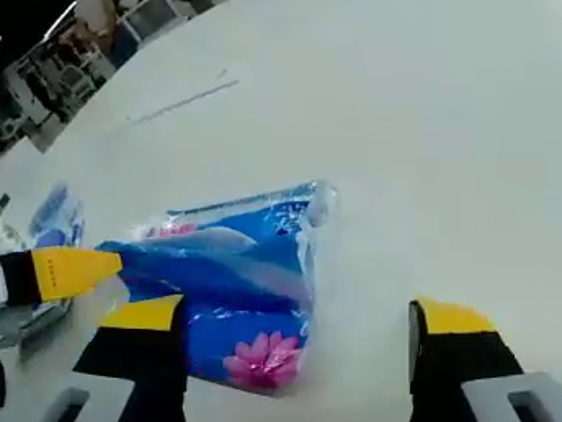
3D distance between the spot at x=296, y=208 and the spot at x=169, y=277 (cm)	7.5
distance from camera to the spot at x=169, y=277 (cm)	17.1
the spot at x=425, y=74 camera depth (cm)	21.1
the spot at x=79, y=95 depth value (cm)	416.0
camera proximity the spot at x=53, y=121 vs the spot at x=296, y=208	spot at x=296, y=208
